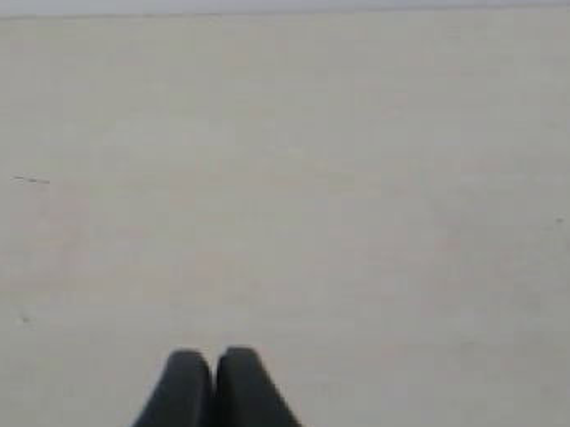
The distance separating the surface at (63,331) and the surface at (487,224) is roughly 228 millimeters.
Measured from the camera, the farther of the surface at (459,267) and the surface at (138,403) is the surface at (459,267).
Out of the surface at (370,63) and the surface at (63,331), closest to the camera is the surface at (63,331).
